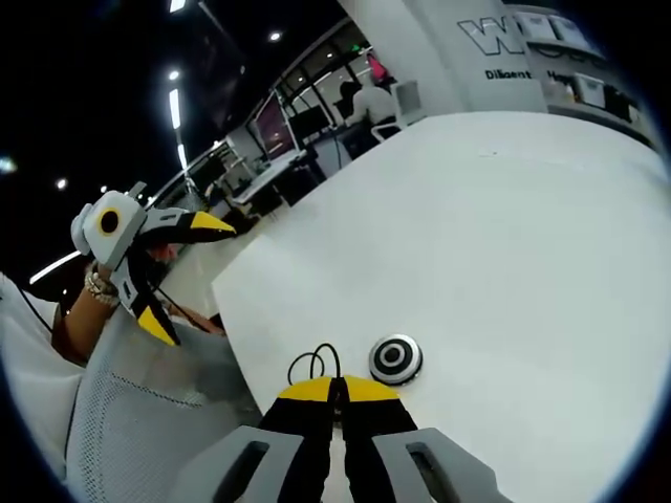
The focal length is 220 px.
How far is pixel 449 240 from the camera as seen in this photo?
9.54 inches

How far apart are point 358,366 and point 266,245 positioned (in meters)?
0.389

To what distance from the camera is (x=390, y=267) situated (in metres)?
0.258

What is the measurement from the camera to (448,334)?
16.5 centimetres

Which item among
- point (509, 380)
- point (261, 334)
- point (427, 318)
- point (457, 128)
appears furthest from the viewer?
point (457, 128)

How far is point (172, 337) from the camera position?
0.149 meters

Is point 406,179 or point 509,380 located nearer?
point 509,380

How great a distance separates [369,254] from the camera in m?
0.295

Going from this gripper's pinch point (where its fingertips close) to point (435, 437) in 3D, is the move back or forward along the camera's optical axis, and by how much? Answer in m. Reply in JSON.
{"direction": "back", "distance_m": 0.079}

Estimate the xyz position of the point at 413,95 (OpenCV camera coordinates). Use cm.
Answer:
(64.9, -147.1, 141.2)

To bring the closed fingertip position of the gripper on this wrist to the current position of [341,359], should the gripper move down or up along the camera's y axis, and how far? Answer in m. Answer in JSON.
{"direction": "down", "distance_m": 0.028}

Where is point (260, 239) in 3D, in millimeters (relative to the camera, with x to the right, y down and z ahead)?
(-204, -70, 553)

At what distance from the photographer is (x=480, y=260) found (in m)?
0.199

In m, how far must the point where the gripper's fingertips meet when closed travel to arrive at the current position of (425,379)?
0.073

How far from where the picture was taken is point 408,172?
1.440 feet

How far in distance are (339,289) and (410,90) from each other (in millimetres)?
1968

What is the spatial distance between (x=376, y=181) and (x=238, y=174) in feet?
14.509

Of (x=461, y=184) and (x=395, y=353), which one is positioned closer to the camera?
(x=395, y=353)

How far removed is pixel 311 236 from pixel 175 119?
355.1 cm

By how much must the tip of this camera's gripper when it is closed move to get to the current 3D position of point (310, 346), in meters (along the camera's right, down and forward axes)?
(-0.034, 0.025, 0.102)

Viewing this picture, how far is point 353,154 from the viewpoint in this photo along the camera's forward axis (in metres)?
1.960

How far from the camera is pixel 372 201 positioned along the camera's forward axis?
40.6 centimetres

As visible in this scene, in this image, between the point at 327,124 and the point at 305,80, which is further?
the point at 305,80

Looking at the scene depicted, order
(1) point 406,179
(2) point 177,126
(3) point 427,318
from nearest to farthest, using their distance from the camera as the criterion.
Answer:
1. (3) point 427,318
2. (1) point 406,179
3. (2) point 177,126

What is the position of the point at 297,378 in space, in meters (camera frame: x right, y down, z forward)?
(-0.042, 0.115, 0.202)

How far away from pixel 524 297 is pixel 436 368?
4.07 inches

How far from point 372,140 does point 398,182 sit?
178.6 centimetres
